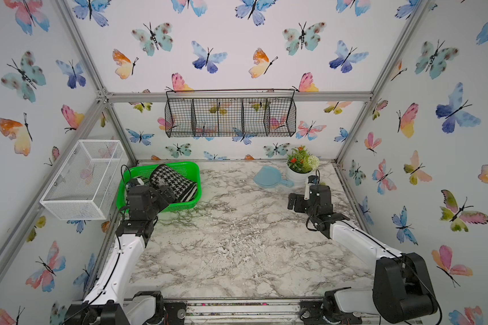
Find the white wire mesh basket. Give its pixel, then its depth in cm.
(86, 188), 61.9 cm
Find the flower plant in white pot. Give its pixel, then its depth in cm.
(300, 164), 100.8 cm
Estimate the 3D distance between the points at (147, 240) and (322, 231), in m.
0.51
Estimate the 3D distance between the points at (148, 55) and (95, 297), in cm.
83.8
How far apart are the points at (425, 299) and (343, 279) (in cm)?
43.0
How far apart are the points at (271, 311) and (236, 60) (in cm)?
96.3
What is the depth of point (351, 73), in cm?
89.2
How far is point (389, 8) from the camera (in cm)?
73.4
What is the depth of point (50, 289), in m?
0.69
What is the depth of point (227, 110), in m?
0.98
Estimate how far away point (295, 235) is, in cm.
94.3
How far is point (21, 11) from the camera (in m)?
0.60
